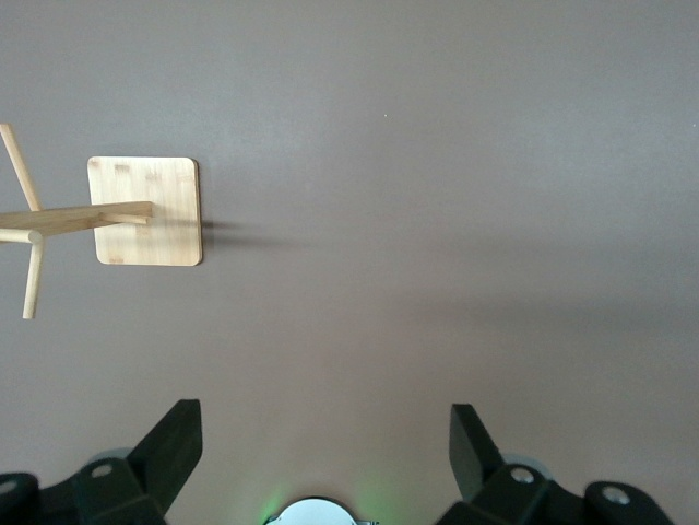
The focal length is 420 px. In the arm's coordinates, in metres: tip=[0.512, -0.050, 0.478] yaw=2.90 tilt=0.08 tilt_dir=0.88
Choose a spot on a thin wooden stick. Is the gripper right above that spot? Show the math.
Thin wooden stick: pixel (27, 194)
Where the gripper would land: (357, 257)
Error right in the image ~ -0.318 m
Error up in the image ~ 0.098 m
Image right, in the arm's axes = (cos(yaw), sin(yaw)) = (cos(2.90), sin(2.90)) = (-0.971, 0.239)
Image up, in the arm's axes = (-sin(yaw), cos(yaw)) = (-0.239, -0.971)
Move = error right * image right + error up * image up = -0.318 * (-0.971, 0.239) + 0.098 * (-0.239, -0.971) = (0.285, -0.171) m
Goal = tip + move = (0.512, -0.050) + (0.285, -0.171) = (0.797, -0.221) m
Length of the move = sqrt(0.285**2 + (-0.171)**2) = 0.332 m
Lined up (within 0.02 m)? 0.332 >= 0.02, so no
